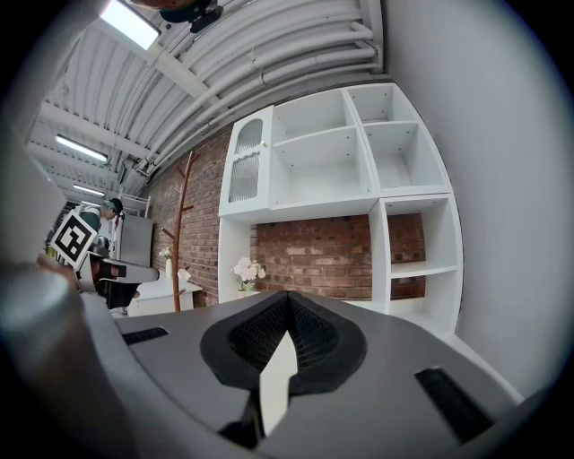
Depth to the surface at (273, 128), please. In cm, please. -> 63 cm
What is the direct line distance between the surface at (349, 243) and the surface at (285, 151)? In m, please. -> 0.58 m
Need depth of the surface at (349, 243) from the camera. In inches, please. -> 27 in
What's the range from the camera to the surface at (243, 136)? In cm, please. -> 69 cm
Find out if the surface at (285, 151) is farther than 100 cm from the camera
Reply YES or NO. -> NO
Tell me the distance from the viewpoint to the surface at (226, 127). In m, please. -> 1.36 m
